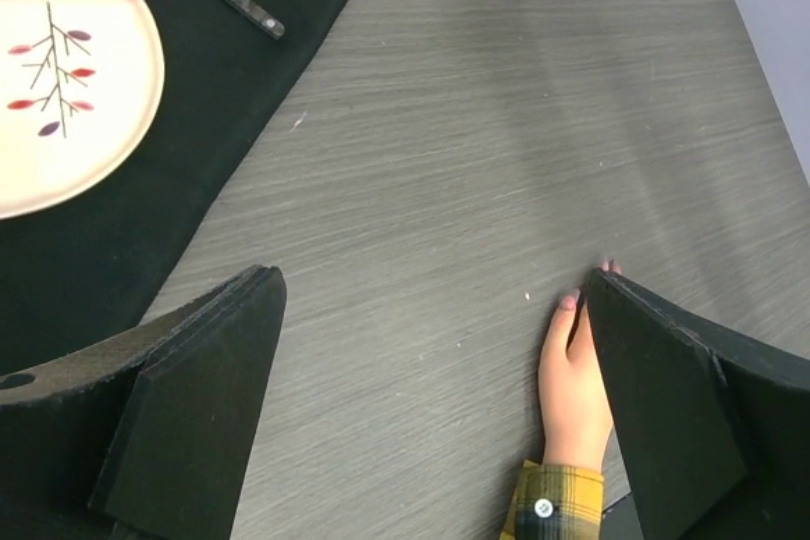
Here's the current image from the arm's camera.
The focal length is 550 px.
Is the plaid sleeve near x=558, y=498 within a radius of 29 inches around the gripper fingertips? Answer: Yes
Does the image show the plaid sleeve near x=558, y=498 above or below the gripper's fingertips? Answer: Below
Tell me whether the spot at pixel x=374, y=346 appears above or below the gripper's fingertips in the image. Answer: Below
